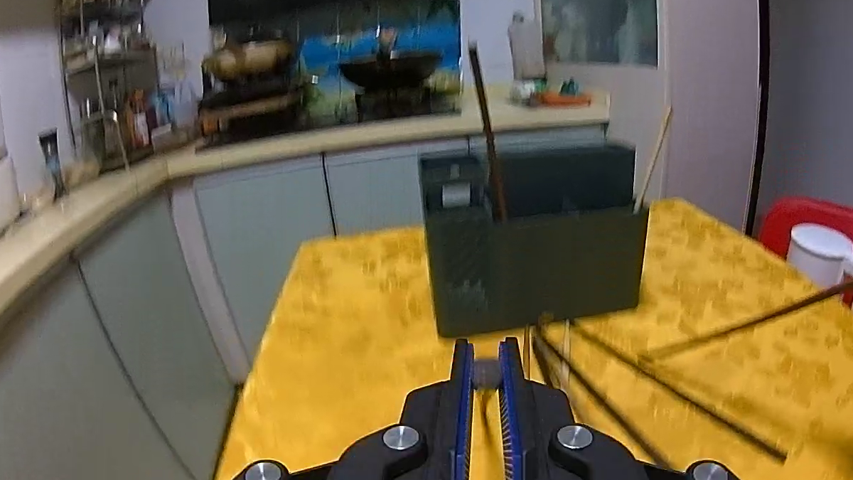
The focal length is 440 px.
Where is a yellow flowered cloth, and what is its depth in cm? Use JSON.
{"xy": [834, 392], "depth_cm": 28.1}
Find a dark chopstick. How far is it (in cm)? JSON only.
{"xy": [747, 434], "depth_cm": 26.5}
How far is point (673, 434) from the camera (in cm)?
28.3
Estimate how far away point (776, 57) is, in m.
1.771
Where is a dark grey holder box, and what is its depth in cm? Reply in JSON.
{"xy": [569, 247], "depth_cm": 39.2}
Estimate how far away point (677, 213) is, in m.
0.689
